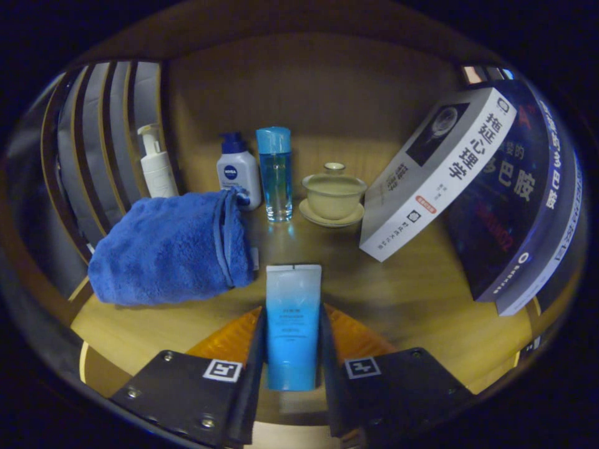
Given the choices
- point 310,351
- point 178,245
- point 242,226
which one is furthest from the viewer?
point 242,226

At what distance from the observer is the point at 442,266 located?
188mm

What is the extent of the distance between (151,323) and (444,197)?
28.4 cm

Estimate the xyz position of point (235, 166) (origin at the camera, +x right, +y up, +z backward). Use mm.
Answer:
(-89, 93, -266)

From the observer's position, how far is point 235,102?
0.26 metres

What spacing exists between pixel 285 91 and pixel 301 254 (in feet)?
0.91

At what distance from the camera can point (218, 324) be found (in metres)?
0.14

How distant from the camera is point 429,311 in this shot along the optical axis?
0.14m

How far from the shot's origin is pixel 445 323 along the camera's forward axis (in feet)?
0.41

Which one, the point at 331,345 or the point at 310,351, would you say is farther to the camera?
the point at 310,351

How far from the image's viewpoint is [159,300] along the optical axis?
13.0cm

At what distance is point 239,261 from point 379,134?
294 mm

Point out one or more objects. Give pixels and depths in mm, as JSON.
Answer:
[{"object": "blue tube", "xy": [293, 325], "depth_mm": 119}]

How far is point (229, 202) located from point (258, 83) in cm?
23.8

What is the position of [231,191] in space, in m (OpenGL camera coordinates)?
(-0.075, 0.042, -0.216)

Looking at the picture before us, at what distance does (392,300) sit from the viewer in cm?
15.8

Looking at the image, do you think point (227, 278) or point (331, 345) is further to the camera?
point (227, 278)

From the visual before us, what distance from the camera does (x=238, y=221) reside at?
167 mm
